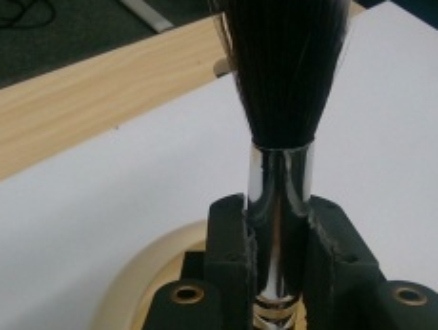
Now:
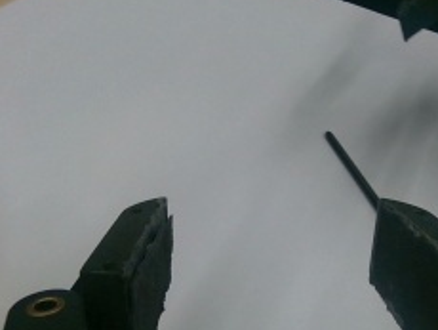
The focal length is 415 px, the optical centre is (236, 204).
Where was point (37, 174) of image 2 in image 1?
hidden
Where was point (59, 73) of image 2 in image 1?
[332, 143]
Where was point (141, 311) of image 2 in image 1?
on the gripper
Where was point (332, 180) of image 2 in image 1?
out of view
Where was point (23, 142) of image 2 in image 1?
hidden
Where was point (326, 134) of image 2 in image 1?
out of view
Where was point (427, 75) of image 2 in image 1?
out of view
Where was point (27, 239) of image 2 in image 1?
out of view
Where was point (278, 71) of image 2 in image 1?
out of view
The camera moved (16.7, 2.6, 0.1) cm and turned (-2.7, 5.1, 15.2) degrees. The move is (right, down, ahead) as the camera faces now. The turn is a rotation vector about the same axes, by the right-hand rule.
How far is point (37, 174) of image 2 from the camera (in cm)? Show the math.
Same point in image 1: hidden, so can't triangulate
Depth ≈ 26.1 cm
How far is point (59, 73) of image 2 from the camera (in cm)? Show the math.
Same point in image 1: (332, 143)
Lens distortion: small
Corrected for the turn = (332, 143) rotated by (2.7, -5.1, -15.2) degrees = (273, 106)
Parallax in x = 273 - 59 = 214 px
Pixels from centre = 273 - 236 = 37 px
Depth = (focal length * move right - pixels from centre * move ahead) / parallax = (415 * 16.7 - 37 * 0.1) / 214 = (6930.5 - 3.7) / 214 = 6926.8 / 214 = 32.4 cm
